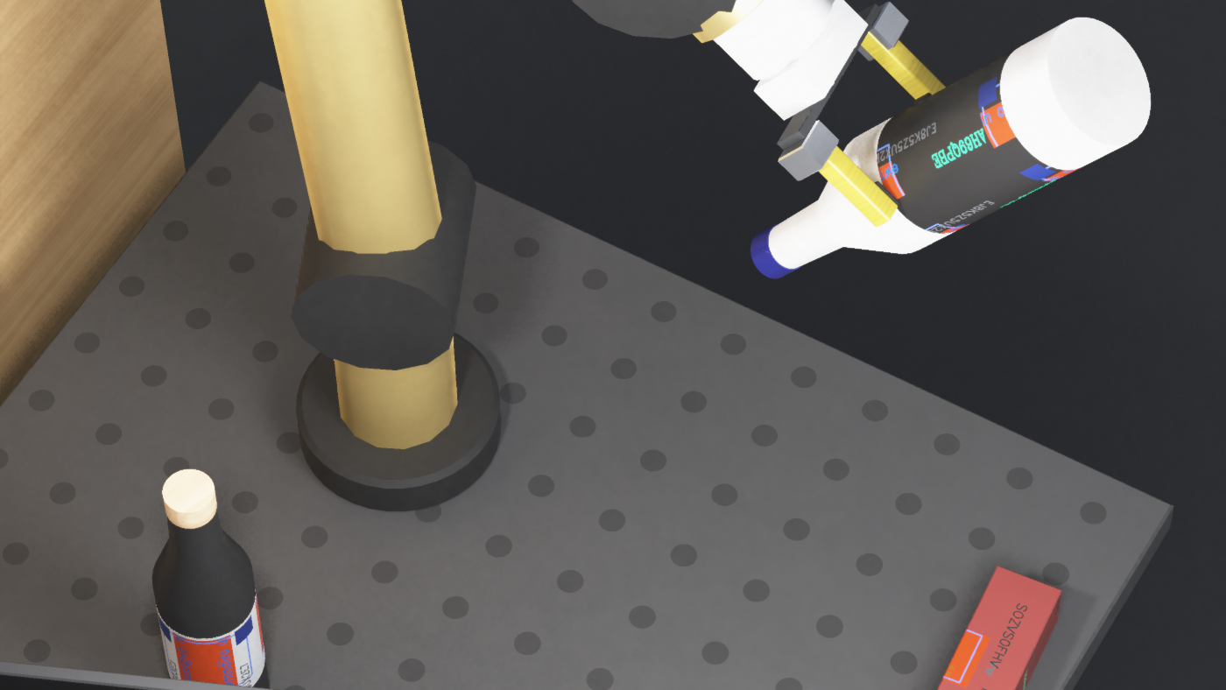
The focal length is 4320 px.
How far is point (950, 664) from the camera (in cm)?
264.9
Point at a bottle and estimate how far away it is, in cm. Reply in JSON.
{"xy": [978, 145], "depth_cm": 242.4}
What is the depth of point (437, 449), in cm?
274.5
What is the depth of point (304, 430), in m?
2.757
